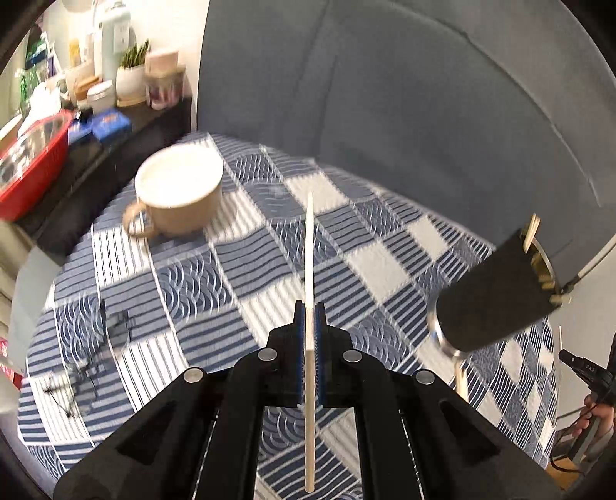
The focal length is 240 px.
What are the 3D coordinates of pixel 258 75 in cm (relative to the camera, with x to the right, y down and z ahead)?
(-7.5, -27.1, 28.6)

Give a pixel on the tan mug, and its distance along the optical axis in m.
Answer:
[178,195], 0.199 m

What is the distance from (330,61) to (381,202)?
0.247 m

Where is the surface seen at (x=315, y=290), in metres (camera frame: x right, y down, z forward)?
(0.010, 0.044, 0.261)

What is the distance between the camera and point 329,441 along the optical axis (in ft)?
0.553

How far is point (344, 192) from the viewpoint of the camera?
1.227ft

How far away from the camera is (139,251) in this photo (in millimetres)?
220

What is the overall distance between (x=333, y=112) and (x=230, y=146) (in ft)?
0.597

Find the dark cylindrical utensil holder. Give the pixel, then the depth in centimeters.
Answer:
[496, 300], 18.6 centimeters

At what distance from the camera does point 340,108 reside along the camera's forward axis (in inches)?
12.22

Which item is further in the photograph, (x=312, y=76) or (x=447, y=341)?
(x=312, y=76)

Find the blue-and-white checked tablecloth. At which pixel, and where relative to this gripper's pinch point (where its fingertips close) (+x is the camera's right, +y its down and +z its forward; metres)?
[246, 269], offset (-0.065, -0.015, 0.120)

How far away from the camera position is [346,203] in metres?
0.360

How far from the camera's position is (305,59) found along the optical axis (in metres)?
0.256

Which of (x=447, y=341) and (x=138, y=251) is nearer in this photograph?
(x=138, y=251)

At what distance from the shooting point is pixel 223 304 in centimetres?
22.1

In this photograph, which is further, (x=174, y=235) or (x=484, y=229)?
(x=484, y=229)

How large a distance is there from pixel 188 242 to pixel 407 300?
0.927ft

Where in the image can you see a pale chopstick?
[309, 246]

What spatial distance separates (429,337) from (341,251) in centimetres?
16.6

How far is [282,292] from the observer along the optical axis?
0.246 meters
